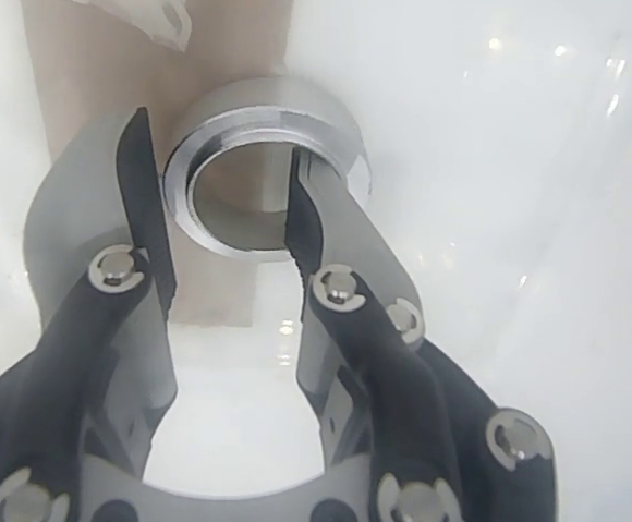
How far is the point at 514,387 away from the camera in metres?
0.23

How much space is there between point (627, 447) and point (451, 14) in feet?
0.78

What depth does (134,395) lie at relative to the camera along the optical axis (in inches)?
3.47

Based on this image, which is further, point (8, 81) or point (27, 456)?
point (8, 81)

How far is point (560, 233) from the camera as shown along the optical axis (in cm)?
16.9

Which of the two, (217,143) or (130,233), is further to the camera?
(217,143)

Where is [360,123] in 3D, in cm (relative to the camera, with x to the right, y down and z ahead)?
(1.2, -3.5, 13.5)

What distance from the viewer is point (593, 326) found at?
202 mm

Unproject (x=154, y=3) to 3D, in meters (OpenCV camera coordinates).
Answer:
(-0.036, -0.057, 0.106)

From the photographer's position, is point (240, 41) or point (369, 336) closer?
point (369, 336)

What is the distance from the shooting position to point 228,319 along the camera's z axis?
0.631ft

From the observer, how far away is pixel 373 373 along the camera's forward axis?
0.08 meters

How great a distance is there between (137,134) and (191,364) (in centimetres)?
12.0

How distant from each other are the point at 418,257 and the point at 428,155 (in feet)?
0.13

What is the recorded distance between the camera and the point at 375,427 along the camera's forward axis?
7.6 cm

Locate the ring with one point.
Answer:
(260,111)

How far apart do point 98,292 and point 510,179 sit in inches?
4.57

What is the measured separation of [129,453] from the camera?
3.36 inches
